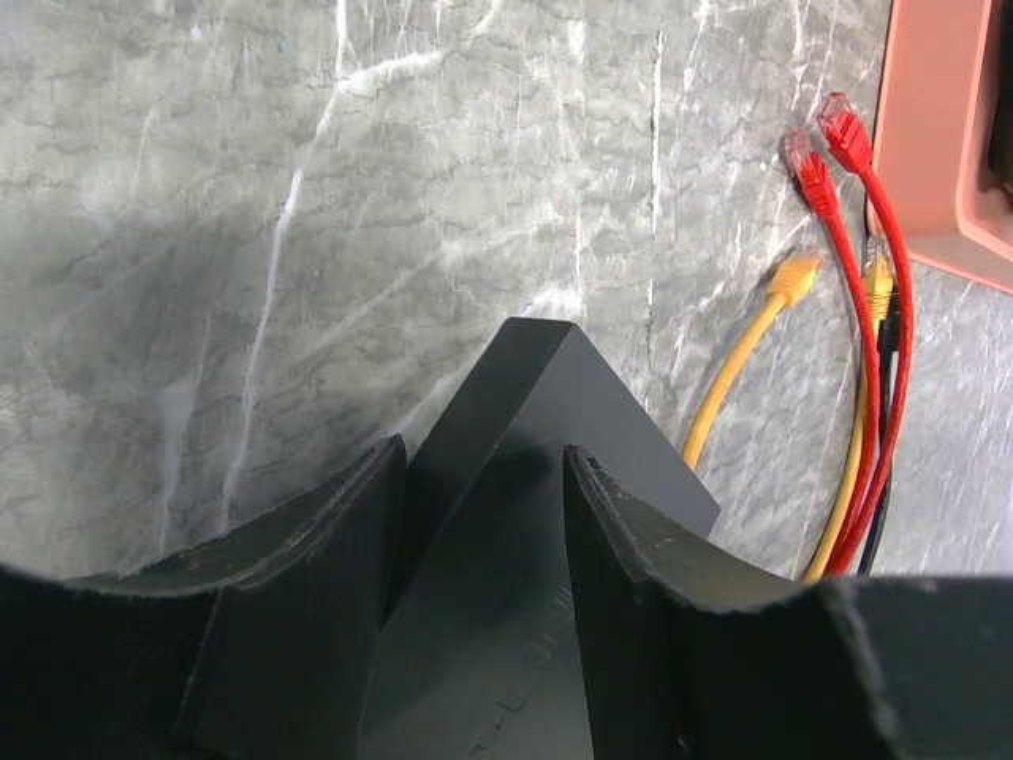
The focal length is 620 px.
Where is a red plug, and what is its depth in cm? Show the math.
Location: (842, 127)
Endpoints: (827, 100), (863, 172)
Apparent size = √((863 − 827)² + (172 − 100)²) = 80 px
True size ≈ 3.7 cm
Depth = focal length × true size ÷ apparent size = 620 × 3.7 ÷ 80 = 28.7 cm
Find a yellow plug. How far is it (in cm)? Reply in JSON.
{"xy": [793, 281], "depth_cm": 24.6}
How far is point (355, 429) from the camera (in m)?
0.146
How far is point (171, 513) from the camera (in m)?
0.123
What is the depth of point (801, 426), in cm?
29.5
